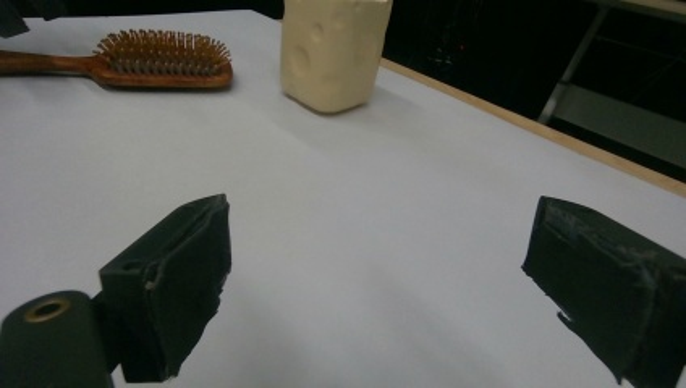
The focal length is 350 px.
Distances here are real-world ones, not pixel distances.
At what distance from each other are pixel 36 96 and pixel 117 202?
177 mm

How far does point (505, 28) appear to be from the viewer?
5.216 feet

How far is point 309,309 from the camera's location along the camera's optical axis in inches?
7.18

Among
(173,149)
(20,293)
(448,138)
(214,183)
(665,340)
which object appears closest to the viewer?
(665,340)

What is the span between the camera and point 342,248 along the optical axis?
22.0cm

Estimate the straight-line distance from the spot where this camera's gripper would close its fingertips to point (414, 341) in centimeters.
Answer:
9.8

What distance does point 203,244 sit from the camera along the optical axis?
0.075m

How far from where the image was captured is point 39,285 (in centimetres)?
17.0

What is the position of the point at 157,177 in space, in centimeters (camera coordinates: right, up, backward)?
(-13.0, 1.2, -24.6)

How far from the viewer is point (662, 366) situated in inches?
2.37

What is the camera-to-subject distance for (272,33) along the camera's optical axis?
561mm

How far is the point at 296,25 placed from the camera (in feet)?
1.061

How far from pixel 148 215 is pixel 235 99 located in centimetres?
18.1

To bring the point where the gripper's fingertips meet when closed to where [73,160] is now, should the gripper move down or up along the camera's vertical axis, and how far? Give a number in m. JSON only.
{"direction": "up", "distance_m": 0.030}

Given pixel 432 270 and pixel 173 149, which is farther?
pixel 173 149

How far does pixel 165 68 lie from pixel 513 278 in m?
0.348

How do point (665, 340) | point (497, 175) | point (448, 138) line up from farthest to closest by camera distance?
point (448, 138), point (497, 175), point (665, 340)

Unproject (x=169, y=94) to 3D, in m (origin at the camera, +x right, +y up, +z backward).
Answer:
(-0.171, 0.098, -0.345)

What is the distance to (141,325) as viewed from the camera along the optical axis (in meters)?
0.061

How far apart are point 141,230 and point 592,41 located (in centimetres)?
173.0

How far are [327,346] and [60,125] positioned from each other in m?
0.274

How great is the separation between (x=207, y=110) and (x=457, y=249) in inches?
10.00

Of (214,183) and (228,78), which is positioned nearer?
(214,183)

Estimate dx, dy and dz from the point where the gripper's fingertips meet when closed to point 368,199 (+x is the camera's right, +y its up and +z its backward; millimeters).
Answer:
(10, 2, -151)

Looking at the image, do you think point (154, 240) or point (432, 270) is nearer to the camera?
point (154, 240)

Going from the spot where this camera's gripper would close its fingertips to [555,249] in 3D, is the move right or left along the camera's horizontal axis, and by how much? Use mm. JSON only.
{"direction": "right", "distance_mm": 40}

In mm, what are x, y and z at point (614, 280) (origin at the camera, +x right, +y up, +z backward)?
(51, -16, -65)
